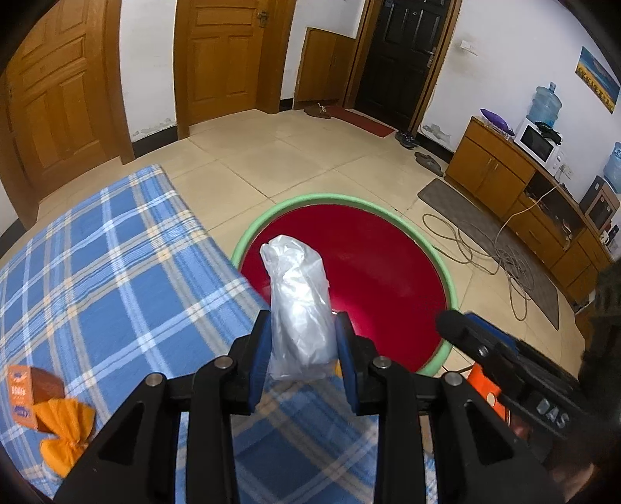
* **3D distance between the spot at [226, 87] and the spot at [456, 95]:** 2.03 metres
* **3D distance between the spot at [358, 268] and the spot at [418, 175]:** 1.53 metres
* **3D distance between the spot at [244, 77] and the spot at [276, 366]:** 2.27 metres
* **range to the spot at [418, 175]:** 1.56 metres
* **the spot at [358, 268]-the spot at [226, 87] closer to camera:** the spot at [358, 268]
